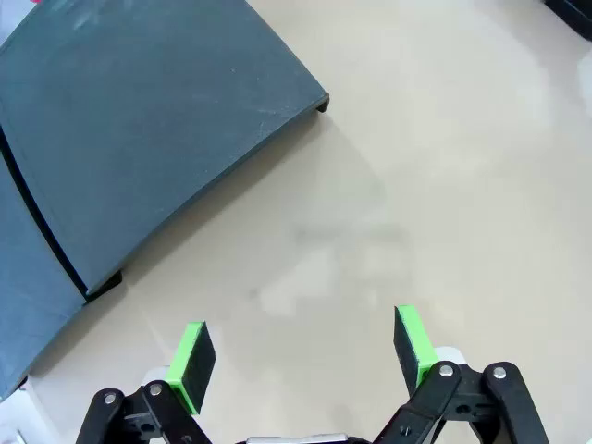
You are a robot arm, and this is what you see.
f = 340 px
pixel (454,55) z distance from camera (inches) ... 9.5
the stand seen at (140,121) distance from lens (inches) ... 7.8
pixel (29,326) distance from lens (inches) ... 8.4
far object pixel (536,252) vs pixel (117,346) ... pixel (117,346)
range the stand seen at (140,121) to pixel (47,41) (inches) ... 5.1
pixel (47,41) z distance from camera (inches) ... 7.4
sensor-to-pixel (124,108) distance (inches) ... 7.7
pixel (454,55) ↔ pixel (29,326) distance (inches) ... 17.3
